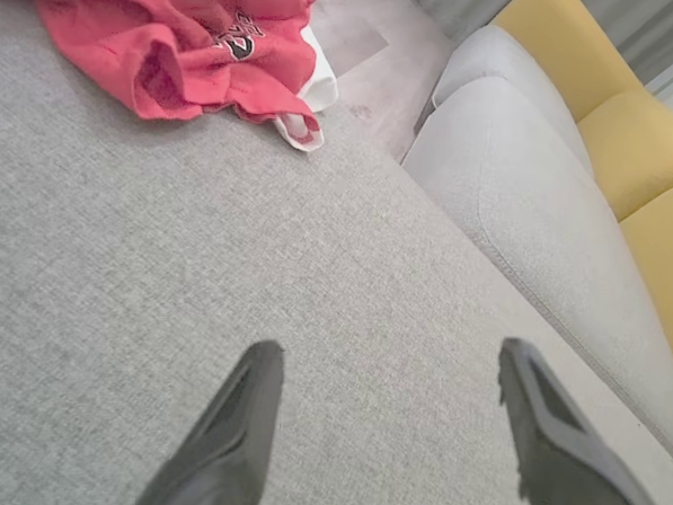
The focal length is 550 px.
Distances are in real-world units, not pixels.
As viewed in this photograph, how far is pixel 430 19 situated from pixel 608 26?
108.6 centimetres

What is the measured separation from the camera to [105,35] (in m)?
0.242

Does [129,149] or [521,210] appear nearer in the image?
[129,149]

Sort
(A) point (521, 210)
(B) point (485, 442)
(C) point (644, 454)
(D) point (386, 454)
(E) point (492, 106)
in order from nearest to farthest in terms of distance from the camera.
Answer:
(D) point (386, 454), (B) point (485, 442), (C) point (644, 454), (A) point (521, 210), (E) point (492, 106)

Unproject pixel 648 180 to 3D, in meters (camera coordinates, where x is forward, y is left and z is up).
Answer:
(1.674, -0.982, 0.229)

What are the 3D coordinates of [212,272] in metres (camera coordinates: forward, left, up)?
(0.214, 0.046, -0.008)

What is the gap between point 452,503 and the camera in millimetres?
219

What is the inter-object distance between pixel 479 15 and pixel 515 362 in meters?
3.836

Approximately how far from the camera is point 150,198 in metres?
0.217

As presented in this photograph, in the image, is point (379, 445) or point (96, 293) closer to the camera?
point (96, 293)

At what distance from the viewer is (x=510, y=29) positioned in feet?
8.875

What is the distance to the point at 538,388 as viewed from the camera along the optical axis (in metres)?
0.086

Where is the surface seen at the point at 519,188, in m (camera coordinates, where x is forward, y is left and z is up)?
(0.803, -0.270, 0.094)

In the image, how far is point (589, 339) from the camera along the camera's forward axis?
659 millimetres

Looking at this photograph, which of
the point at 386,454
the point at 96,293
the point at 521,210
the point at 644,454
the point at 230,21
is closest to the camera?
the point at 96,293

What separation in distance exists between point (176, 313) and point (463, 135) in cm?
90.8

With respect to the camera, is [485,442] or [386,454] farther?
[485,442]

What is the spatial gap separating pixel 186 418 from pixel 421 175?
2.624 feet

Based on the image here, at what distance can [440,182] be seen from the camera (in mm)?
830

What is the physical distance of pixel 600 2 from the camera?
10.874ft

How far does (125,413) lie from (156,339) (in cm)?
2.7

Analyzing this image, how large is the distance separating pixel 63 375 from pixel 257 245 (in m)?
0.101

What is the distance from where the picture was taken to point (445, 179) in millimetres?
819
